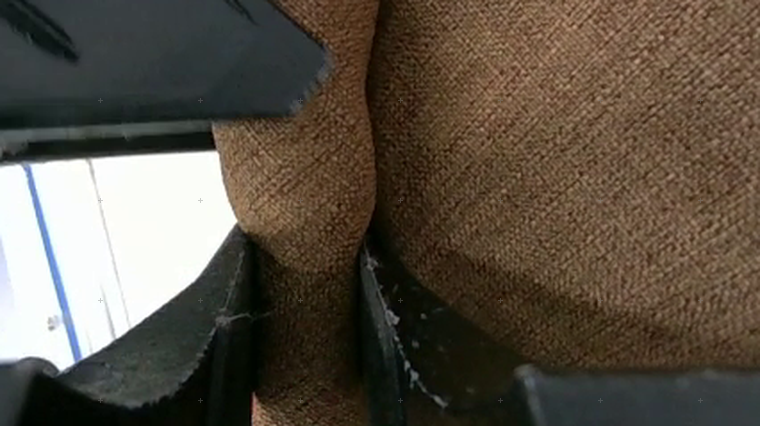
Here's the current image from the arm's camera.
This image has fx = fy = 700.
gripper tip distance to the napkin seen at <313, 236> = 0.02 m.
